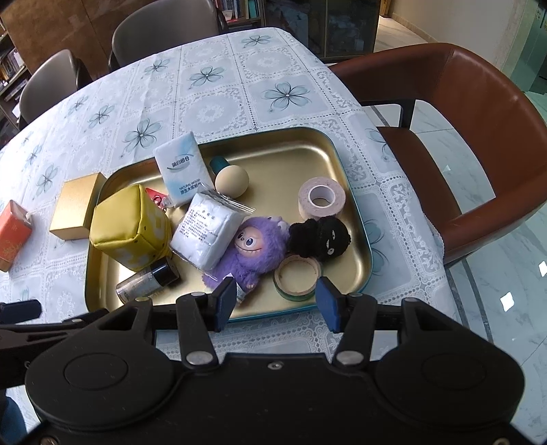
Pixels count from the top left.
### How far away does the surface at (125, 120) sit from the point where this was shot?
40.3 cm.

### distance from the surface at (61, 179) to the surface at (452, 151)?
178.9 cm.

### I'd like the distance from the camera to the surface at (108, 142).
38.0 cm.

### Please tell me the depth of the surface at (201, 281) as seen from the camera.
25.7 cm.

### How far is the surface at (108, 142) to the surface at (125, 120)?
5.8 cm.

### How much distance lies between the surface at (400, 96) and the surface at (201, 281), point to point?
73.8 cm.

